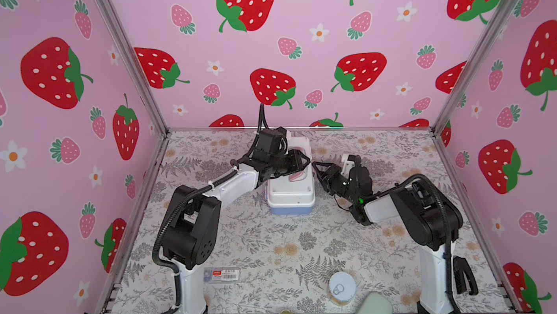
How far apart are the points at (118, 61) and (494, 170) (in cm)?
128.2
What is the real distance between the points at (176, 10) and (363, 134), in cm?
83.5
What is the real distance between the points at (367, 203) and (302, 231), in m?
0.263
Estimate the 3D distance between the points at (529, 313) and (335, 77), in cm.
93.3
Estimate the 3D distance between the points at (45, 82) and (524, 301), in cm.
138.5
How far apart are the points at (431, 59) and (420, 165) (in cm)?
39.4
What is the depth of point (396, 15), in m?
0.911
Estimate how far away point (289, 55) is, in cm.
102.6
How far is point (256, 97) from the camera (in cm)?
116.1
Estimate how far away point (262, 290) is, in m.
0.834
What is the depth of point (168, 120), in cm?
124.1
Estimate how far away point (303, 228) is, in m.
0.955
